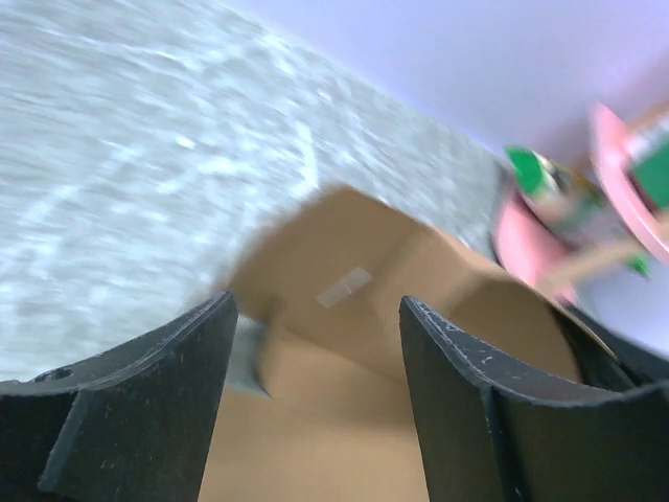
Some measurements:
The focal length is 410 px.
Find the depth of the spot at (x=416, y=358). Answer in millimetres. 121 millimetres
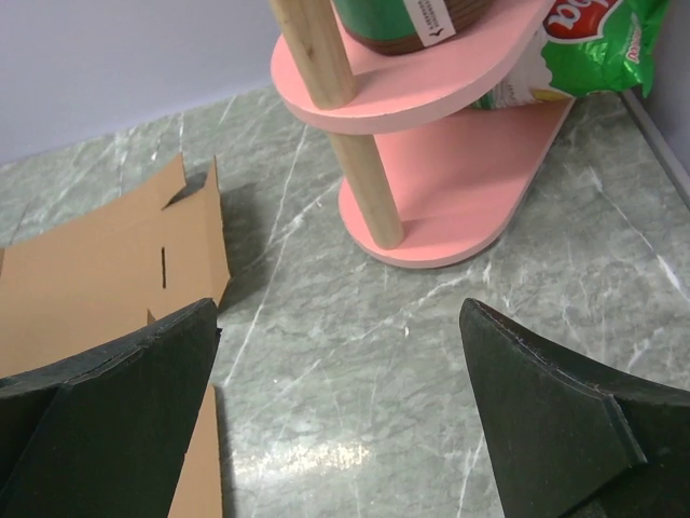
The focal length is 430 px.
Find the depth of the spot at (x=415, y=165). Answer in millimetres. 438 millimetres
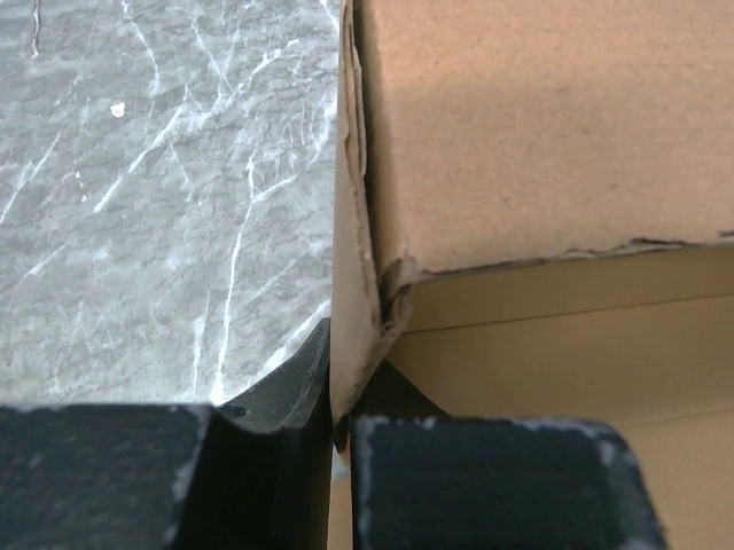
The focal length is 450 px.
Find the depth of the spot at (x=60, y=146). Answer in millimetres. 251 millimetres
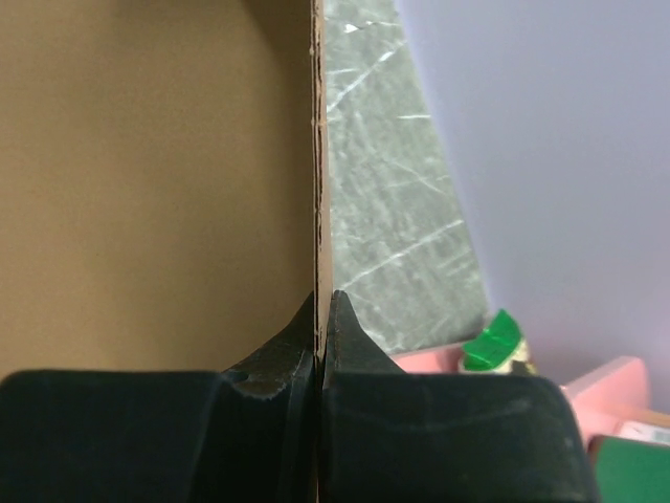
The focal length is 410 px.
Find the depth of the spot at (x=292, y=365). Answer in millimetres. 81 millimetres
